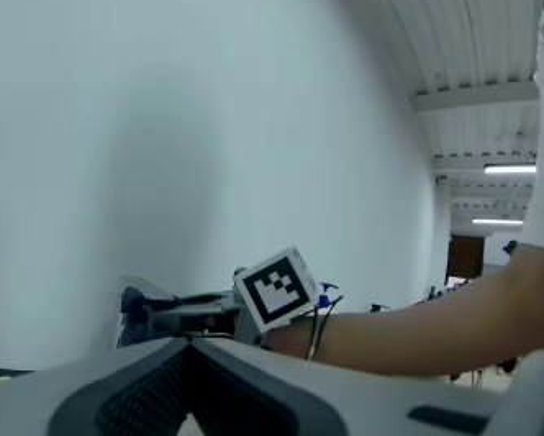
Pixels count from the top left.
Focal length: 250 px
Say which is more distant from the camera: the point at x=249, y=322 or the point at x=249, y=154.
It's the point at x=249, y=154.
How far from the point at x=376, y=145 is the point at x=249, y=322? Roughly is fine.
About 1209 millimetres apart.
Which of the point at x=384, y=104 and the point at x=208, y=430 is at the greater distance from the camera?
The point at x=384, y=104 is further away.
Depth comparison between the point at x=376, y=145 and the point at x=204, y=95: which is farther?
The point at x=376, y=145 is further.
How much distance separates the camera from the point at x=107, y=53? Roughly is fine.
Maybe 291 millimetres.
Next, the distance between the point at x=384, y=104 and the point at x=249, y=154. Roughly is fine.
That's roughly 1205 millimetres.
